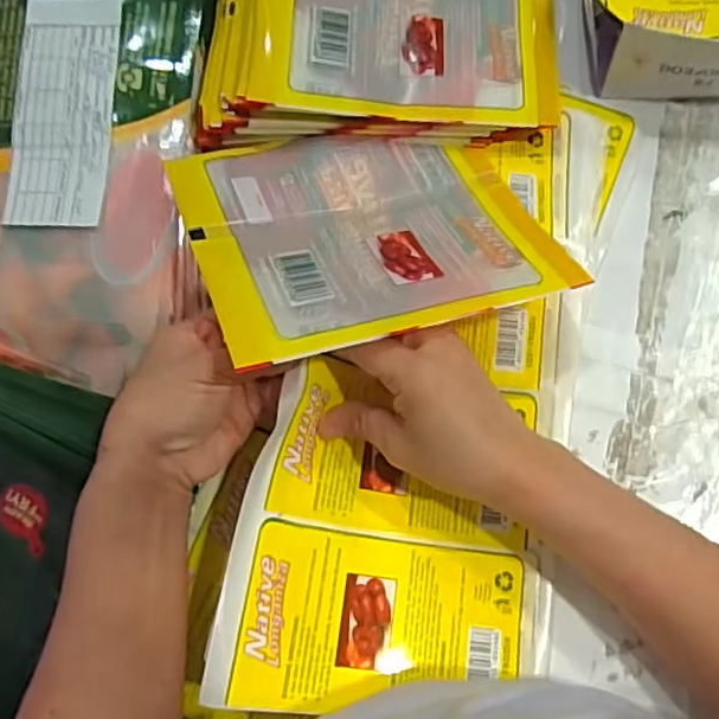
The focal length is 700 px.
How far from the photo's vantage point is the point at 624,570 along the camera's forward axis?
0.30 metres

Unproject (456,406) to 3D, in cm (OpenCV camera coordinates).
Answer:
(4.4, 2.1, 31.1)

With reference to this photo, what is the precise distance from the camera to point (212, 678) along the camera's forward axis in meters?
0.31

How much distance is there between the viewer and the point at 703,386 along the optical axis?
374mm

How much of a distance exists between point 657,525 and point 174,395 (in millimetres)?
226

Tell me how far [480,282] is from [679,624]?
7.02 inches

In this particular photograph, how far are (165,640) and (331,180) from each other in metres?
0.25

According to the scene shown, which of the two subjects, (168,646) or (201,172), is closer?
(168,646)

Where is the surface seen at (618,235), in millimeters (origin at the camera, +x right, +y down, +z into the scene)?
(152, -73, 402)

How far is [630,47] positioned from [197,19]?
0.839 feet

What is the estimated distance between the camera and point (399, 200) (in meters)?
0.39

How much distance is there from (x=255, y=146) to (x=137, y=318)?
12.4cm

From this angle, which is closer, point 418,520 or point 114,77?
point 418,520

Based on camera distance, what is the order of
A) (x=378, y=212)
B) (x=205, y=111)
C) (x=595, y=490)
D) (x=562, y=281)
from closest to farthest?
(x=595, y=490) → (x=562, y=281) → (x=378, y=212) → (x=205, y=111)

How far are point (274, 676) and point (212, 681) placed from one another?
0.090 ft

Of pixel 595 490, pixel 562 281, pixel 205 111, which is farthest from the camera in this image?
pixel 205 111

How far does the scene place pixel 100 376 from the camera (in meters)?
0.40

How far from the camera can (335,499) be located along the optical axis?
356 millimetres

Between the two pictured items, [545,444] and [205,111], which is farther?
[205,111]

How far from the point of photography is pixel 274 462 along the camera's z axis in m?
0.34

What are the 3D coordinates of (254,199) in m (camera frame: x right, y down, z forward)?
(-0.057, -0.087, 0.388)

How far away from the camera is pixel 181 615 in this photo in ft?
1.06

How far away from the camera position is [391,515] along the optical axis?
1.189 ft
